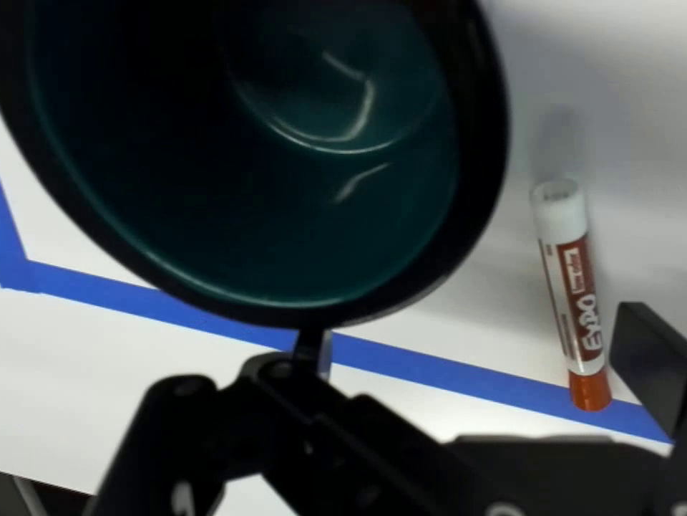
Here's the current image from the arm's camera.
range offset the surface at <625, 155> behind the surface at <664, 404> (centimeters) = 5.3
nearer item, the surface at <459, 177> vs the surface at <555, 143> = surface at <459, 177>
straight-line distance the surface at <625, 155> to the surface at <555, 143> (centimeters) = 2.4
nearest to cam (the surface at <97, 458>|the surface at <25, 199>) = surface at <25, 199>
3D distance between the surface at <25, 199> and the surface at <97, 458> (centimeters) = 23.2
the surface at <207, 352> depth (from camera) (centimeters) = 29.6
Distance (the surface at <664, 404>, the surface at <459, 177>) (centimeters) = 8.1
